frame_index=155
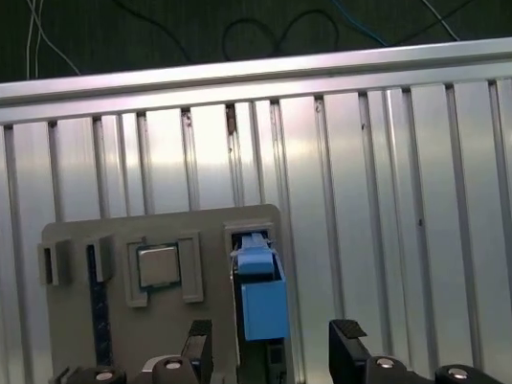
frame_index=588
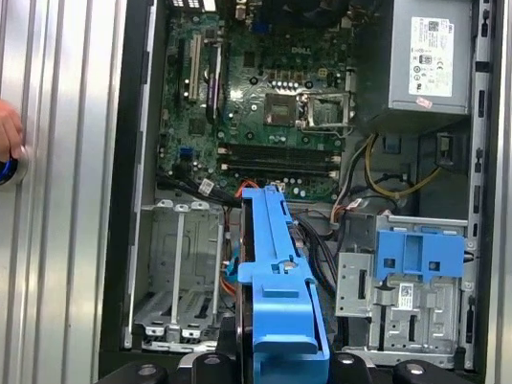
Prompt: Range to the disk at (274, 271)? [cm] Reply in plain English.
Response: The disk at (274, 271) sits 13.9 cm from the camera.

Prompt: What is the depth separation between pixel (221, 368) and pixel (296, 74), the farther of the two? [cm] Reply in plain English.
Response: Compared with pixel (221, 368), pixel (296, 74) is farther from the lens by 40.2 cm.

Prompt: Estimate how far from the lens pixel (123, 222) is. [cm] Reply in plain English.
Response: Pixel (123, 222) is at a depth of 34.6 cm.

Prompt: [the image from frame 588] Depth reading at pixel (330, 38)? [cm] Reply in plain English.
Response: Pixel (330, 38) has a depth from the camera of 51.2 cm.

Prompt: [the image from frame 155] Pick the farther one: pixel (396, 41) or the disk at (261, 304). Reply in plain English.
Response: In terms of distance to the camera, between pixel (396, 41) and the disk at (261, 304) the larger belongs to pixel (396, 41).

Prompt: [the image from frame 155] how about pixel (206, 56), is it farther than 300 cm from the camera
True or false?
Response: false

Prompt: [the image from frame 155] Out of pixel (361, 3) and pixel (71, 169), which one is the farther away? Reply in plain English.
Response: Of pixel (361, 3) and pixel (71, 169), the more remote from the camera is pixel (361, 3).

